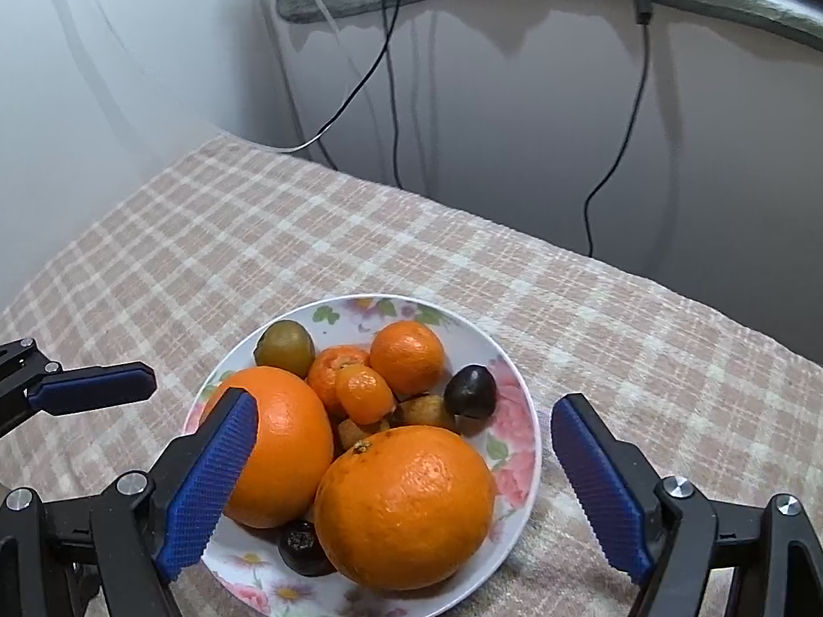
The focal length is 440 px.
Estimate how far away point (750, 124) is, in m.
0.25
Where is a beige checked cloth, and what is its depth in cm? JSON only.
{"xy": [239, 234], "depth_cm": 36.2}
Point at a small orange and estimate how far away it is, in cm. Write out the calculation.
Position in the image: (407, 352)
Edges: (382, 328), (434, 384)
Apparent size = √((434 - 382)² + (384 - 328)²) = 76 px
Actual size ≈ 3.7 cm
Distance from the camera = focal length × actual size / apparent size = 440 × 3.7 / 76 = 21.4 cm
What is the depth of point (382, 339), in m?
0.21
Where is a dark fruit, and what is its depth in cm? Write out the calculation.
Position in the image: (470, 394)
Edges: (466, 417), (476, 365)
Apparent size = √((476 - 466)² + (417 - 365)²) = 53 px
Actual size ≈ 2.4 cm
Distance from the camera = focal length × actual size / apparent size = 440 × 2.4 / 53 = 19.9 cm
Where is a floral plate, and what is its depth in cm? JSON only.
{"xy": [243, 558], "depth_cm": 16.0}
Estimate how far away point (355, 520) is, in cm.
13.1
